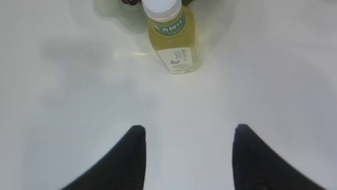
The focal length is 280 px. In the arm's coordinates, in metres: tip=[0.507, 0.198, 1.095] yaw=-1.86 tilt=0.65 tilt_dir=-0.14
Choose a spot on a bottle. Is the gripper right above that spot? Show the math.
Bottle: at (172, 36)
Spot straight below the gripper: (208, 147)
Offset right in the image ~ -0.037 m
Offset up in the image ~ 0.127 m
Image right, in the arm's axes = (cos(yaw), sin(yaw)) = (cos(-1.86), sin(-1.86)) = (-0.285, -0.958)
Image up, in the arm's axes = (-sin(yaw), cos(yaw)) = (0.958, -0.285)
Move = offset right * image right + offset up * image up = -0.037 * (-0.285, -0.958) + 0.127 * (0.958, -0.285) = (0.132, -0.001) m
Goal = tip + move = (0.507, 0.198) + (0.132, -0.001) = (0.639, 0.197) m
Distance to move = sqrt(0.132**2 + (-0.001)**2) = 0.132 m
Lined up (within 0.02 m)? 0.132 >= 0.02, so no
